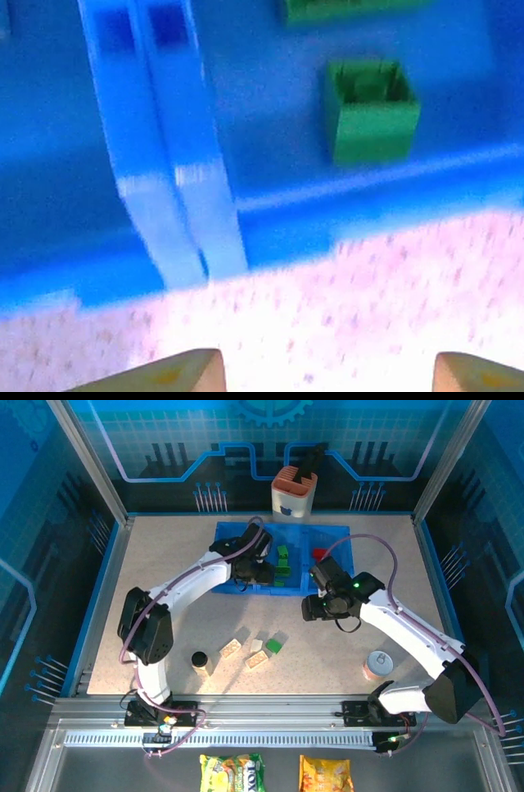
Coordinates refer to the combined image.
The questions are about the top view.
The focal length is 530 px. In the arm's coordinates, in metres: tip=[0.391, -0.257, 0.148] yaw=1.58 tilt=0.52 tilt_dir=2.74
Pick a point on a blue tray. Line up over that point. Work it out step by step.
Blue tray: pixel (10, 214)
Where the gripper would land: (259, 267)
Error right in the picture ≈ -0.097 m
Error up in the picture ≈ 0.023 m
Picture right, in the arm's axes = (cos(yaw), sin(yaw)) = (cos(1.58), sin(1.58)) = (-0.009, 1.000)
Picture up, in the arm's axes = (-sin(yaw), cos(yaw)) = (-1.000, -0.009)
Move = error right * picture right + error up * picture up = -0.097 * (-0.009, 1.000) + 0.023 * (-1.000, -0.009) = (-0.022, -0.097) m
Target = tip + move = (0.391, -0.257) + (-0.022, -0.097) = (0.369, -0.354) m
Length of the move = sqrt((-0.022)^2 + (-0.097)^2) = 0.099 m
Lined up before the move (within 0.02 m)? 0.099 >= 0.02, so no
